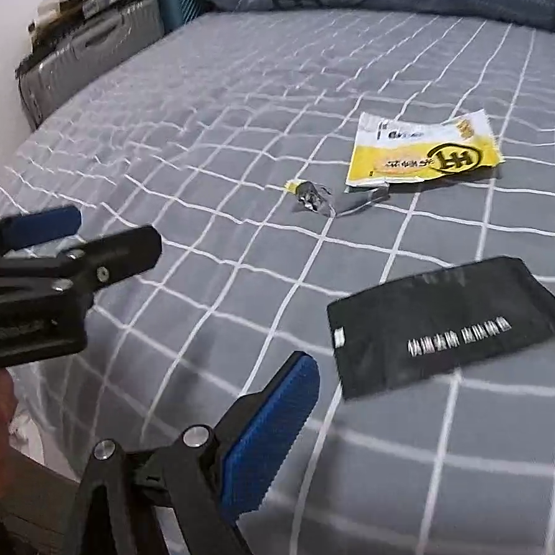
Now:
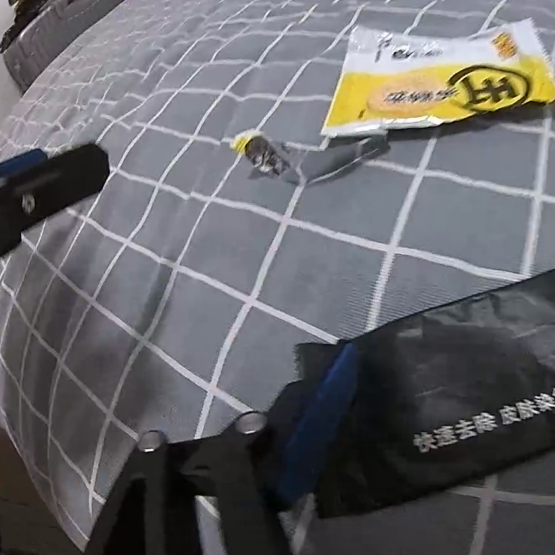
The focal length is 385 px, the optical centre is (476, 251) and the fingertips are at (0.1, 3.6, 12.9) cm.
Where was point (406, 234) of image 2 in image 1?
[402, 245]
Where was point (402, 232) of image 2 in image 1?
[399, 244]
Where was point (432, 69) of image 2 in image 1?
[416, 145]
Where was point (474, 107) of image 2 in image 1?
[444, 171]
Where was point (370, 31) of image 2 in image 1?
[371, 116]
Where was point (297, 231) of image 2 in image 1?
[330, 244]
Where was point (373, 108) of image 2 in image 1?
[378, 170]
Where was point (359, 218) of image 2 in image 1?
[371, 237]
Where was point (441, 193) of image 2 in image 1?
[423, 224]
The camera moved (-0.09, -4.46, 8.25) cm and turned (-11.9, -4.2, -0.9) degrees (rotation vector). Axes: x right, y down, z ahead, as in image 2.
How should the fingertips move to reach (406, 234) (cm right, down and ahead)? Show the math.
Match in image 1: (402, 245)
Lens distortion: small
Corrected for the turn = (402, 245) rotated by (11.9, 4.2, 0.9) degrees = (430, 163)
Disparity in y = 163 − 234 = -71 px
Pixels from centre = 163 − 251 = -88 px
Depth = (focal length × move down − pixels from centre × move ahead) / disparity = (385 × (-4.46) − (-88) × 8.25) / (-71) = (-1717.1 − (-726)) / (-71) = -991.1 / (-71) = 14.0 cm
Right of the camera = (x − centre x) × depth / focal length = (406 − 476) × 14.0 / 385 = -2.5 cm
Down from the camera = (y − centre y) × depth / focal length = (234 − 251) × 14.0 / 385 = -0.6 cm
Offset = (right, down, depth) − fingertips = (-2.5, -0.6, 14.0) − (0.1, 3.6, 12.9) = (-2.6, -4.2, 1.1) cm
Would closing now pinch that exact spot? no
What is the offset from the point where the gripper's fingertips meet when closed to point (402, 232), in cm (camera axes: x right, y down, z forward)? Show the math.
Match in image 1: (399, 244)
Lens distortion: small
Corrected for the turn = (399, 244) rotated by (11.9, 4.2, 0.9) degrees = (427, 162)
Disparity in y = 162 − 232 = -70 px
Pixels from centre = 162 − 251 = -89 px
Depth = (focal length × move down − pixels from centre × move ahead) / disparity = (385 × (-4.46) − (-89) × 8.25) / (-70) = (-1717.1 − (-734.25)) / (-70) = -982.85 / (-70) = 14.0 cm
Right of the camera = (x − centre x) × depth / focal length = (402 − 476) × 14.0 / 385 = -2.7 cm
Down from the camera = (y − centre y) × depth / focal length = (232 − 251) × 14.0 / 385 = -0.7 cm
Offset = (right, down, depth) − fingertips = (-2.7, -0.7, 14.0) − (0.1, 3.6, 12.9) = (-2.8, -4.3, 1.1) cm
Would closing now pinch that exact spot? no
